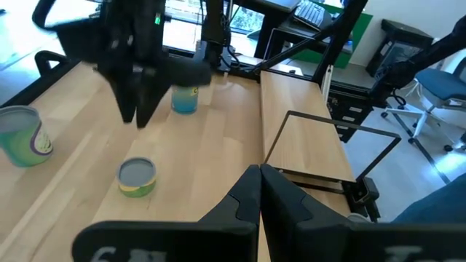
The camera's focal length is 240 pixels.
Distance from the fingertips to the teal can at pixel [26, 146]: 44.5 cm.
